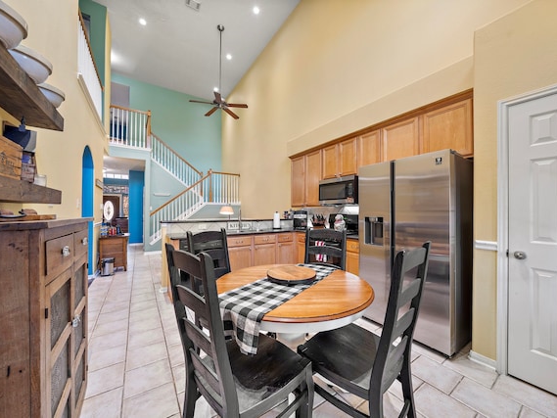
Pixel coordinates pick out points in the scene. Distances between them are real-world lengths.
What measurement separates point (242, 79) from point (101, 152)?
14.3 feet

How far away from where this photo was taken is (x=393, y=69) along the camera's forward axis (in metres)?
3.09

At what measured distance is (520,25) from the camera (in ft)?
5.48

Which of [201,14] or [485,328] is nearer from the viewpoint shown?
[485,328]

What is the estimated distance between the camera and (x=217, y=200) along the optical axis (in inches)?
297

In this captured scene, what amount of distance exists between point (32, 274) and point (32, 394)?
40 cm

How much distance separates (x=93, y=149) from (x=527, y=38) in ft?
18.9

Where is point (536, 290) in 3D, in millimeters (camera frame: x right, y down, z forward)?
(1837, 576, 1611)

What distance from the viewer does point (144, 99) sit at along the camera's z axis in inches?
319

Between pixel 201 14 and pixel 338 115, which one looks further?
pixel 201 14

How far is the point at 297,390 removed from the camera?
1143mm

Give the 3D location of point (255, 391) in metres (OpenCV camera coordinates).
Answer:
(-0.10, 0.77, 1.01)

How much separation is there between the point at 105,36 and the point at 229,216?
16.4 ft

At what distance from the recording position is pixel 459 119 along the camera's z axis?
2.29 metres

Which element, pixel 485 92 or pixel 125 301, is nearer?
pixel 485 92

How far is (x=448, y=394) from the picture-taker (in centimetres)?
155

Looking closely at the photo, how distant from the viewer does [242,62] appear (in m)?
6.62

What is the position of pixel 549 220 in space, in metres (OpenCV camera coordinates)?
(1.88, 0.08, 1.56)

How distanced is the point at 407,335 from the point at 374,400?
349mm

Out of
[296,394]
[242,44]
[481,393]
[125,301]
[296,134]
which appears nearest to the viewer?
[296,394]

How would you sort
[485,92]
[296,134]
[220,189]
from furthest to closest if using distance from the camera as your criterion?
[220,189] → [296,134] → [485,92]

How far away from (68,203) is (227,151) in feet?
19.6

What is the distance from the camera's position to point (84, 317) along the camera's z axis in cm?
164
